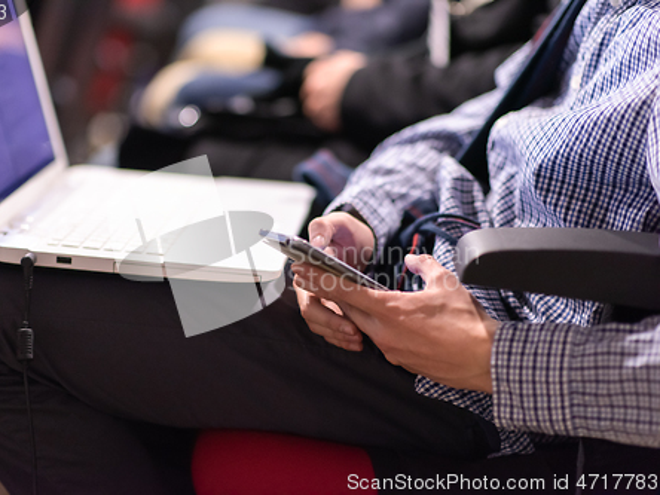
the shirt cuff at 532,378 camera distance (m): 0.563
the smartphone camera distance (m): 0.558
